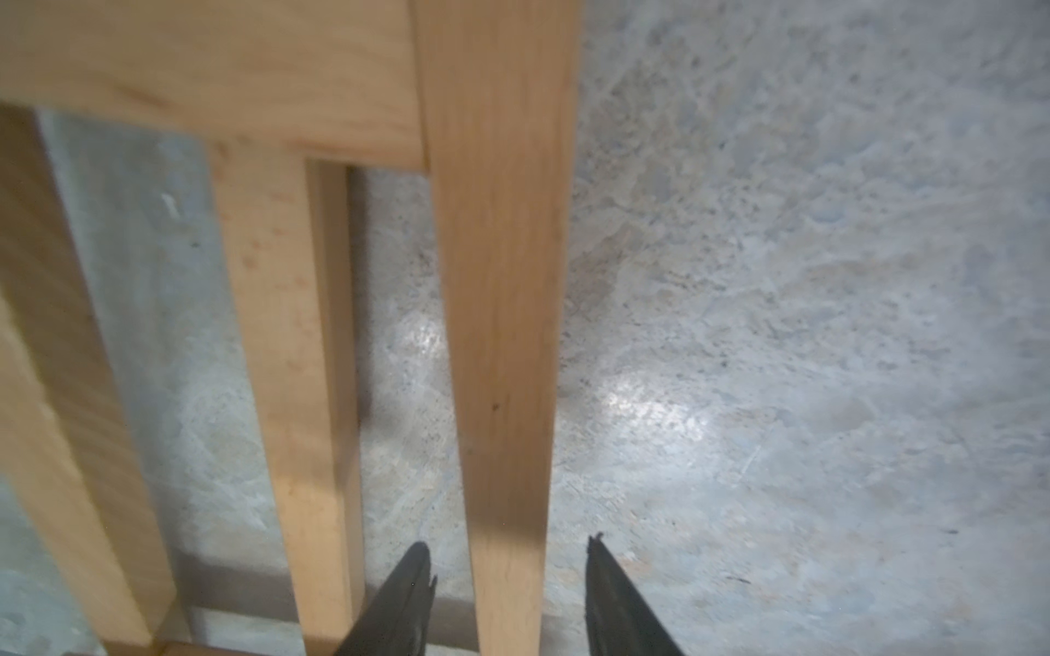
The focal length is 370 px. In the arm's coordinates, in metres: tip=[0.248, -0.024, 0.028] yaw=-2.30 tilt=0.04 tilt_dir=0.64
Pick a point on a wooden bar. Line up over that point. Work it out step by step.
Wooden bar: pixel (279, 194)
Going straight down, the gripper lands at: (510, 551)
Offset right in the picture ≈ -0.038 m
Offset up in the picture ≈ 0.081 m
Picture right, in the arm's axes = (cos(yaw), sin(yaw)) = (cos(-2.30), sin(-2.30)) = (-0.666, -0.746)
Picture up, in the arm's axes = (-sin(yaw), cos(yaw)) = (0.746, -0.666)
Move = offset right · picture right + offset up · picture up = -0.038 · (-0.666, -0.746) + 0.081 · (0.746, -0.666) = (0.086, -0.026) m
Target = tip + move = (0.248, -0.024) + (0.086, -0.026) = (0.334, -0.050) m
Distance to move = √(0.086² + (-0.026)²) = 0.090 m
Lined up already (within 0.02 m)? 0.090 ≥ 0.02, so no
